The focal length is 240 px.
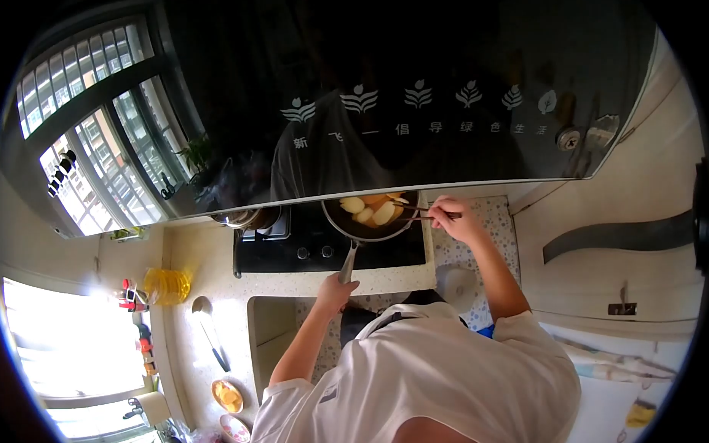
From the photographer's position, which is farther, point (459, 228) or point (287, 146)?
point (459, 228)

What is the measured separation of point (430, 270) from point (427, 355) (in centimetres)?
52.8

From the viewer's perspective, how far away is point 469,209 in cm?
44.7

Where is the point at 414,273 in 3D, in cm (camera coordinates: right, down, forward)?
(21.1, 18.1, 79.3)

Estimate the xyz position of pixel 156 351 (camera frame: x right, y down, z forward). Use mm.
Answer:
(-985, 663, 714)

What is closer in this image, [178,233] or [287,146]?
[287,146]

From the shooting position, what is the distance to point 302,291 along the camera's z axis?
2.732 ft

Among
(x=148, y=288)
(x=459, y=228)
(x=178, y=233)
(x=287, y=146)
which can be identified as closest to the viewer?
(x=287, y=146)

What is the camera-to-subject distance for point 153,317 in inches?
30.44

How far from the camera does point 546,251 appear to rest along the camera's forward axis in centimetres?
107.8

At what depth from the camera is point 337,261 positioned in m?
0.915

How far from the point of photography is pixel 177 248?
94.8 centimetres

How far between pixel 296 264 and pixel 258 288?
0.227 metres

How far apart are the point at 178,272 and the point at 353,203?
0.947 m

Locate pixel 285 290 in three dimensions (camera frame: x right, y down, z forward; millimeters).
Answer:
(-261, 262, 839)

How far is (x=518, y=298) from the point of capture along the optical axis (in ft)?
1.323

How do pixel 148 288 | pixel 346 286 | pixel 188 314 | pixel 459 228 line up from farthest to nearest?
pixel 188 314, pixel 148 288, pixel 346 286, pixel 459 228

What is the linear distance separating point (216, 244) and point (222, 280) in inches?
6.26

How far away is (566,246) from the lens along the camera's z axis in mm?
999

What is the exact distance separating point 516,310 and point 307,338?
473mm

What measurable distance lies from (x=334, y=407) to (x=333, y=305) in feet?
0.966

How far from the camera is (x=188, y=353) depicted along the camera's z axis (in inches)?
31.55
